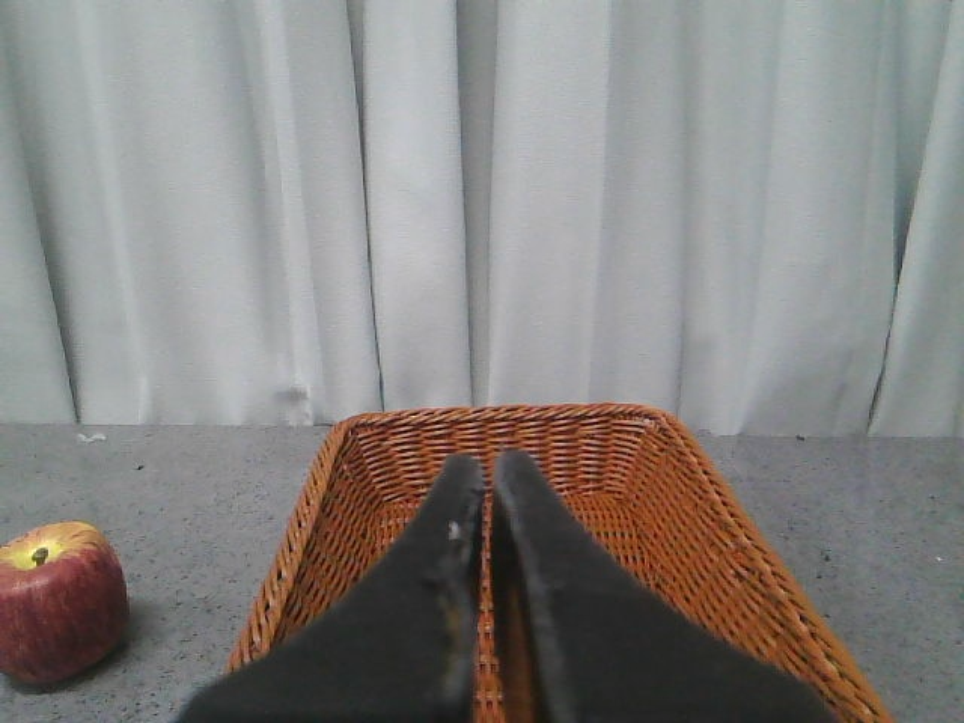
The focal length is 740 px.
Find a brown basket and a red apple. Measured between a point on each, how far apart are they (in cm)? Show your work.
Brown basket: pixel (627, 467), depth ≈ 52.4 cm
Red apple: pixel (62, 579), depth ≈ 35.5 cm
Gap in the image plane ≈ 30.2 cm
Depth gap = 52.4 − 35.5 = 16.9 cm
Total distance = √(gap in the image plane² + depth gap²) = √(30.2² + 16.9²) = 34.6 cm
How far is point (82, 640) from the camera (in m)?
0.362
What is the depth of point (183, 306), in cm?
64.5
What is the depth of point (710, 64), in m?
0.581
